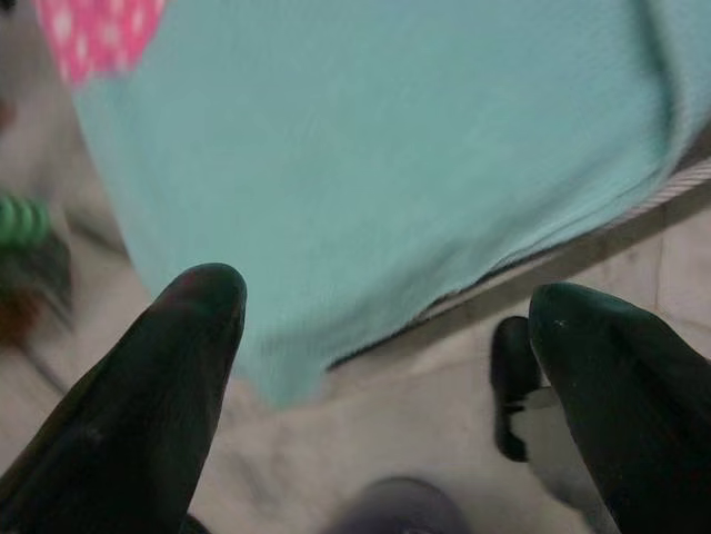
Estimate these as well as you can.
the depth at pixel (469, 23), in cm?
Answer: Estimated at 24.2 cm.
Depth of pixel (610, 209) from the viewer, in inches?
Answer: Looks like 9.4 in.
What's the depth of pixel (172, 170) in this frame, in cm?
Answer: It's roughly 29.5 cm from the lens.
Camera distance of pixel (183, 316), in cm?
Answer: It's about 7.6 cm away.
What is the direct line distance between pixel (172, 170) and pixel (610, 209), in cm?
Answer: Around 26.3 cm, point to point.
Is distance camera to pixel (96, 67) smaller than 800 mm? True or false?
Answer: true
